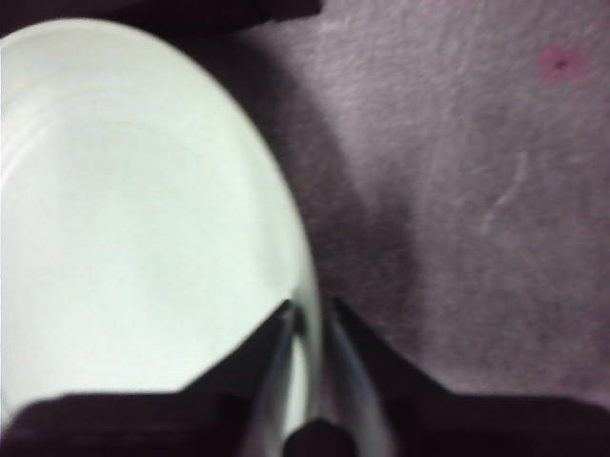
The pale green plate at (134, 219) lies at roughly 16.5 centimetres from the camera.
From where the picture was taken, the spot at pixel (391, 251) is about 13.4 centimetres away.
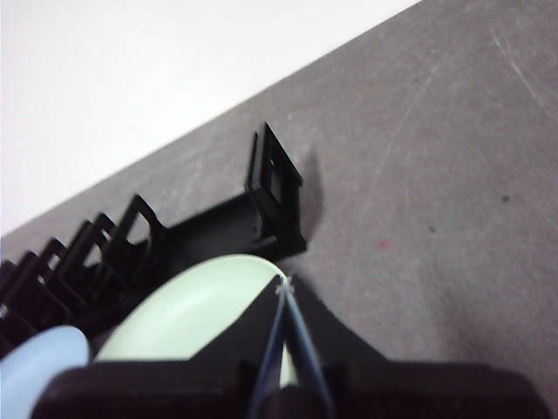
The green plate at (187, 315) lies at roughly 33.5 centimetres from the camera.
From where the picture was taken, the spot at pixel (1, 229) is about 95.7 centimetres away.
